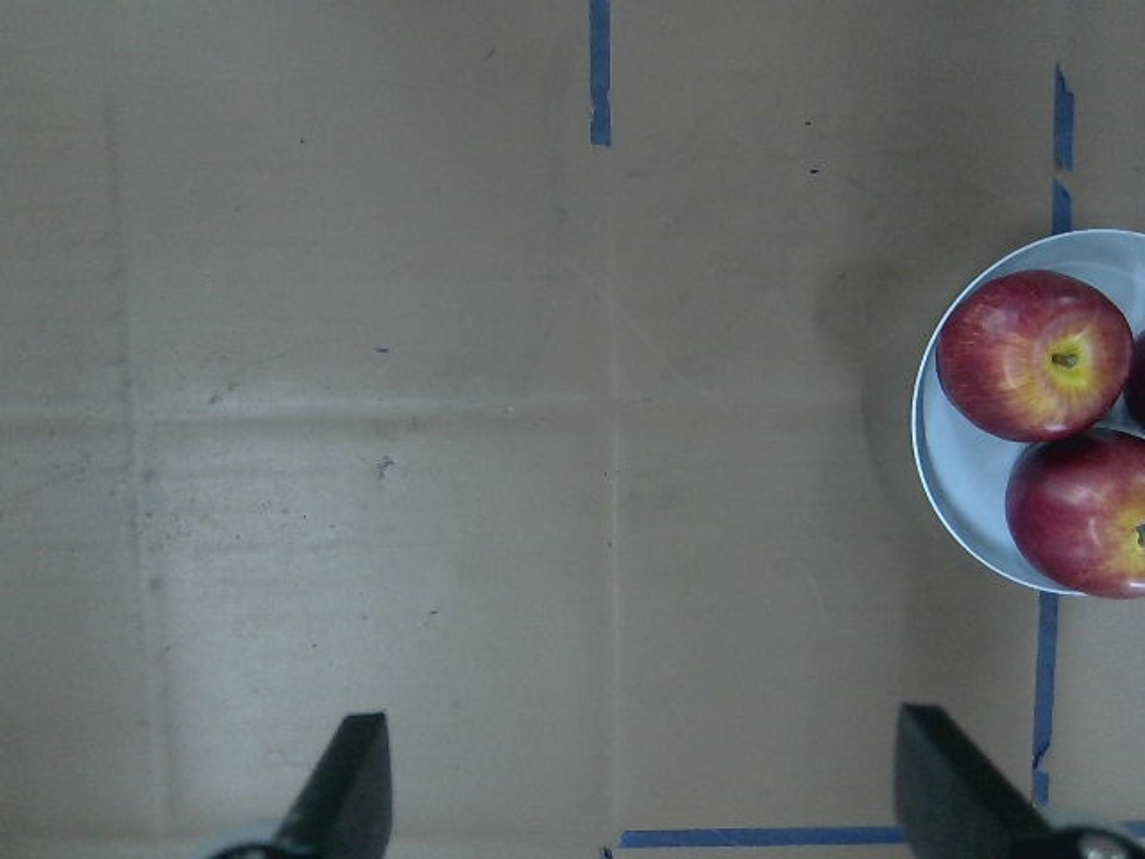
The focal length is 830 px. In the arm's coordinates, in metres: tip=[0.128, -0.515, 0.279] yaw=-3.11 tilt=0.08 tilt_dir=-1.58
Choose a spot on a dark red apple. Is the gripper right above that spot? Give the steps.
Dark red apple: pixel (1034, 348)
Going straight down, the gripper lands at: (602, 528)
Gap right in the image ≈ 0.188 m
Gap up in the image ≈ 0.086 m
Image right, in the arm's axes = (cos(yaw), sin(yaw)) = (cos(-3.11), sin(-3.11)) = (-1.000, -0.032)
Image up, in the arm's axes = (-sin(yaw), cos(yaw)) = (0.032, -1.000)
Move = gap right × image right + gap up × image up = 0.188 × (-1.000, -0.032) + 0.086 × (0.032, -1.000) = (-0.185, -0.092) m
Goal = tip + move = (0.128, -0.515) + (-0.185, -0.092) = (-0.057, -0.607) m
Distance to move = √((-0.185)² + (-0.092)²) = 0.207 m
Lined up (within 0.02 m)? 0.207 ≥ 0.02, so no
